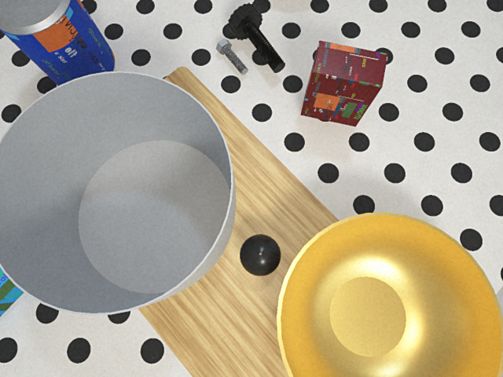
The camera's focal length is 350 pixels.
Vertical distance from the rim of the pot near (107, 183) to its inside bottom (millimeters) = 123
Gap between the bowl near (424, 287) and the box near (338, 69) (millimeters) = 106
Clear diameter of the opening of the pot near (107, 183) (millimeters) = 174
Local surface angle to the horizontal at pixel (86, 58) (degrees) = 90
